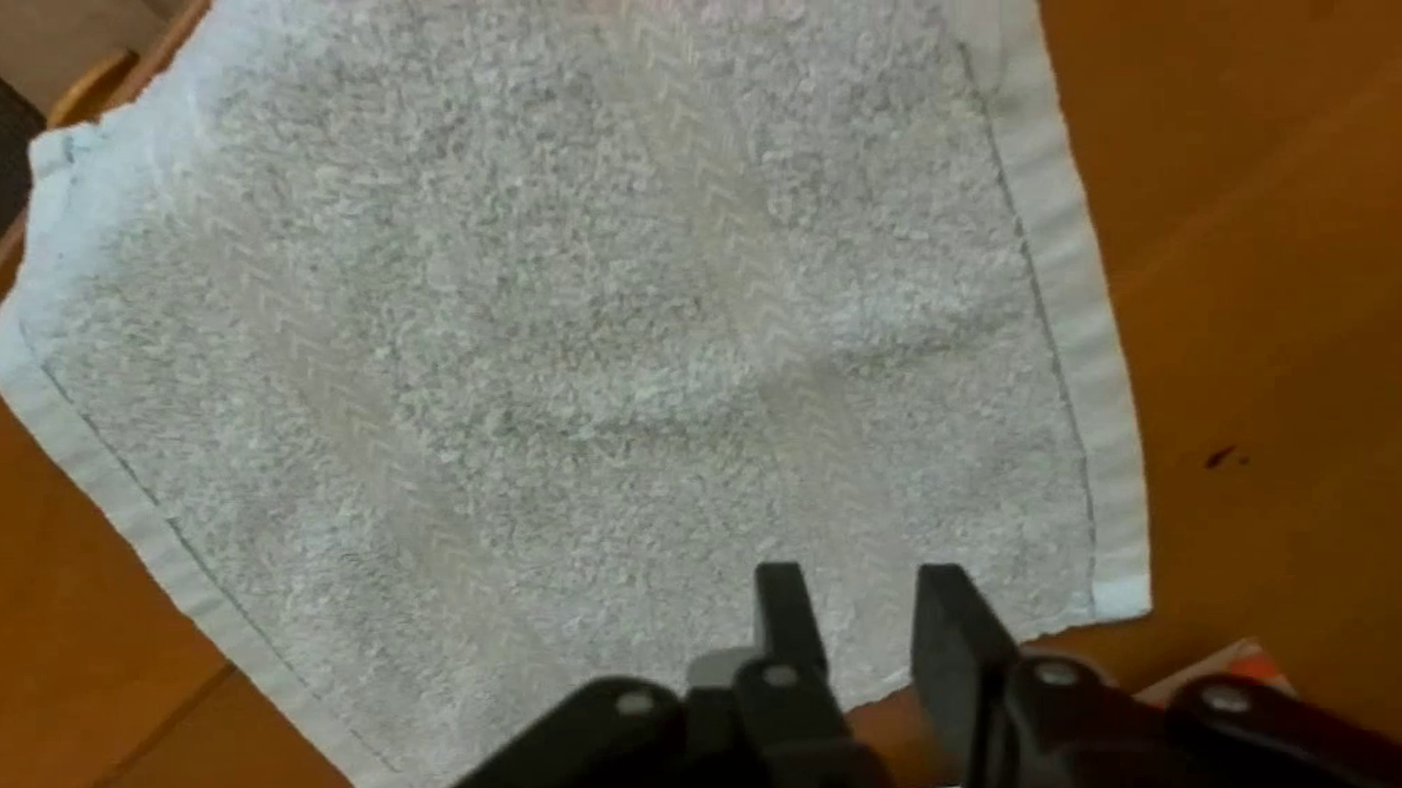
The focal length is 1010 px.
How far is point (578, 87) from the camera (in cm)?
20.5
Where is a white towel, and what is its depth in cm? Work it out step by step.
Location: (621, 375)
Opposite edges: (66, 472), (1088, 218)
Apparent size = sqrt((1088 - 66)^2 + (472 - 218)^2) = 1053 px
Physical size: about 24.1 cm
Distance from the camera = focal length * physical size / apparent size = 1010 * 24.1 / 1053 = 23.1 cm
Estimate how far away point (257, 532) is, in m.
0.25
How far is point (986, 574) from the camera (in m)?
0.26
